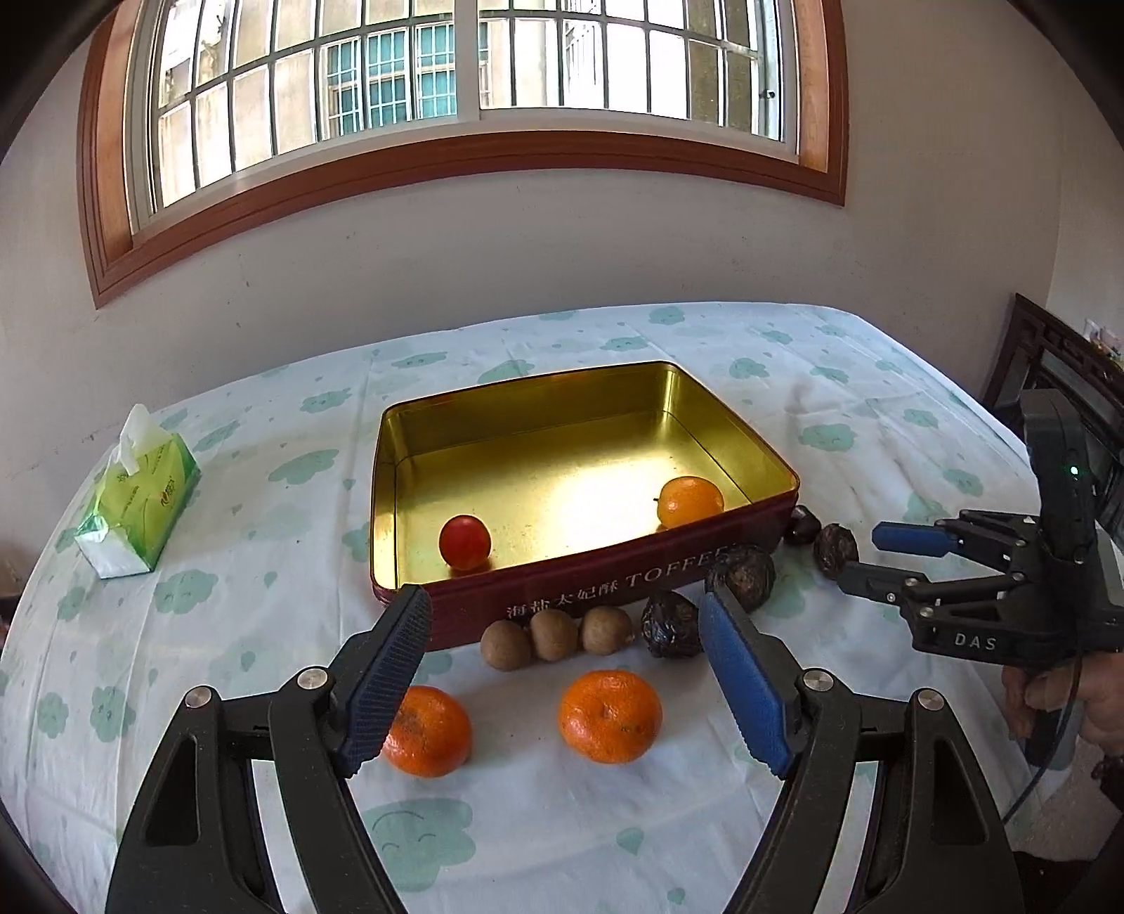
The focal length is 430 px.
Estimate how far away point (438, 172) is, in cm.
51.1
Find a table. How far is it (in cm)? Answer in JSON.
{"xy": [879, 422], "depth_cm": 36.9}
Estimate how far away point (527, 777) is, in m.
0.154
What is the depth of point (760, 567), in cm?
20.5
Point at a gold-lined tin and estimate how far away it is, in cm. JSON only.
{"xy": [717, 429], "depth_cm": 30.7}
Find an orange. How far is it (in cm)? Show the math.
Pixel: (691, 501)
Edge pixels: (656, 508), (720, 490)
Apparent size = √((720 - 656)² + (508 - 490)²) = 66 px
Actual size ≈ 4.1 cm
Distance from the camera = focal length · actual size / apparent size = 430 · 4.1 / 66 = 26.7 cm
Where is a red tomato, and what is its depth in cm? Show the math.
Pixel: (464, 542)
Edge pixels: (438, 548), (491, 540)
Apparent size = √((491 - 438)² + (548 - 540)²) = 54 px
Actual size ≈ 3.0 cm
Distance from the camera = focal length · actual size / apparent size = 430 · 3.0 / 54 = 23.9 cm
